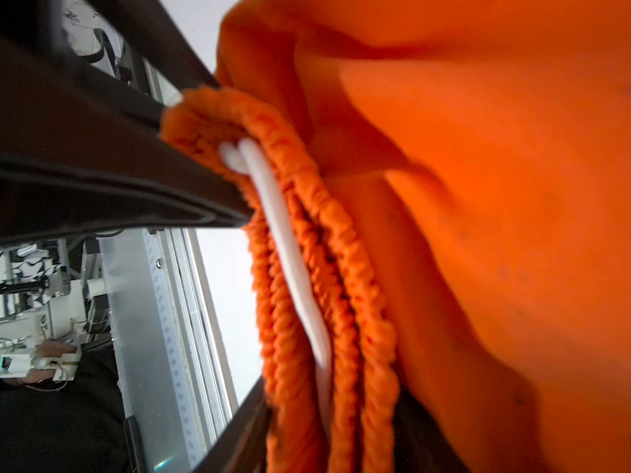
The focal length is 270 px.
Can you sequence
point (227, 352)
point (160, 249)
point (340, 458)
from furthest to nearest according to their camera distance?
point (160, 249) > point (227, 352) > point (340, 458)

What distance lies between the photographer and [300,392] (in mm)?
72

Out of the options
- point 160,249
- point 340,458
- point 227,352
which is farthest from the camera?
point 160,249

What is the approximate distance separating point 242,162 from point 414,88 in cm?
5.0

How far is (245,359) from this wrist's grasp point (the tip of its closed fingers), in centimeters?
9.9

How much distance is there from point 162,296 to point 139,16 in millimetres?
283

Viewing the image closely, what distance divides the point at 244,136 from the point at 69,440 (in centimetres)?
118.4

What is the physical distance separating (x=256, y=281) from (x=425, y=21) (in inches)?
3.07

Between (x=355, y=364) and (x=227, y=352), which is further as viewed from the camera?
(x=227, y=352)

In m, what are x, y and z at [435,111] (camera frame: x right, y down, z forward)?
(0.030, -0.029, 0.064)

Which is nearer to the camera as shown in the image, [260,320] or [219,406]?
[260,320]

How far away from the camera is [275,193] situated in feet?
0.24

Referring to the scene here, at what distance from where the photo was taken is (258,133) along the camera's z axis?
0.07 meters

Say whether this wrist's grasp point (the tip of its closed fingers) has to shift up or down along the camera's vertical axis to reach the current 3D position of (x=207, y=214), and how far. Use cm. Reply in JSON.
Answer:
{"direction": "up", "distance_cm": 5.6}

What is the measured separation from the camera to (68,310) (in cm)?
81.6

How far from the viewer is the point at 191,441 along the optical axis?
0.874ft

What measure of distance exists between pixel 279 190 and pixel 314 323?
0.04m

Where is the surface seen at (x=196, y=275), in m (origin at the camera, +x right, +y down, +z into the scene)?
(-0.098, 0.030, 0.225)

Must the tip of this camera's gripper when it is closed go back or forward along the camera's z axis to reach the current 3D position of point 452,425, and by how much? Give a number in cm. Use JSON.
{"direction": "back", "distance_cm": 2.5}

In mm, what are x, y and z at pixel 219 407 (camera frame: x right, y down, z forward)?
(-75, 126, 213)

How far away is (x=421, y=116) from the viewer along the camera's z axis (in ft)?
0.22

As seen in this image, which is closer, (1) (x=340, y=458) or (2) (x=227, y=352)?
(1) (x=340, y=458)

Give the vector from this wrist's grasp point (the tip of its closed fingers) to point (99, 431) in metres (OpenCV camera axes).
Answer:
(-0.684, 0.523, 0.769)

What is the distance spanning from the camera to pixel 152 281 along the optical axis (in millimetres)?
322

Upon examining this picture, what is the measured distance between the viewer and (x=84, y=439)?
834 mm

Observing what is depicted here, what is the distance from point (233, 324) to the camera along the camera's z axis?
0.608 ft

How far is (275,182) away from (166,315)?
281 mm
